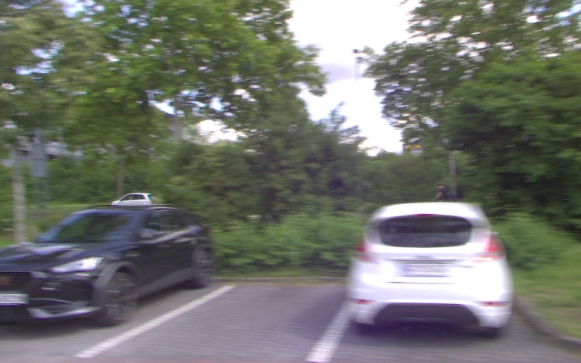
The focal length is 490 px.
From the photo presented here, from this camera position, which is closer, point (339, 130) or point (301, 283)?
point (301, 283)

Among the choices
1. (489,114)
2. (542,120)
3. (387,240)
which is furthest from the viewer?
(489,114)

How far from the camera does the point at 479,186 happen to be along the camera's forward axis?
1296 centimetres

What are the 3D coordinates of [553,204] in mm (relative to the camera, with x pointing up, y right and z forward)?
(-580, 7184, 12561)

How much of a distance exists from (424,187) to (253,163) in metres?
5.43

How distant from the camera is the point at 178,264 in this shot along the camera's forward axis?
26.4 feet

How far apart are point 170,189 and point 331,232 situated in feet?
24.1

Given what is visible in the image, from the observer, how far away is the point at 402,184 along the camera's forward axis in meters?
14.2

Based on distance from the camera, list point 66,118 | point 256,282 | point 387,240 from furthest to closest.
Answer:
point 66,118
point 256,282
point 387,240

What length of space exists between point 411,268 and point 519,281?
381cm

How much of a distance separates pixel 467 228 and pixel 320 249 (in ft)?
17.6

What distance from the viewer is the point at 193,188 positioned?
1529cm

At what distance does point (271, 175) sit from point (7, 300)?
368 inches

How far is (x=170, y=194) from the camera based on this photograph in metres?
15.5

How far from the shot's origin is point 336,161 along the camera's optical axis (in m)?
14.8

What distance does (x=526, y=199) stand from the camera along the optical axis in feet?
41.1

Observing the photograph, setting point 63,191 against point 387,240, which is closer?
point 387,240

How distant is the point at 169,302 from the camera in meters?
7.89

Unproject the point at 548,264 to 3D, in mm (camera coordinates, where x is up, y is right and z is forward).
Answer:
(-1475, 4778, 8494)

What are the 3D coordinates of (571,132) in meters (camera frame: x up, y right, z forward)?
(1.17, 6.89, 11.34)

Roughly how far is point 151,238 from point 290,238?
3.19m

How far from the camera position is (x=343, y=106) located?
15867 millimetres

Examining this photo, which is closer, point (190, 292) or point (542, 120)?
point (190, 292)
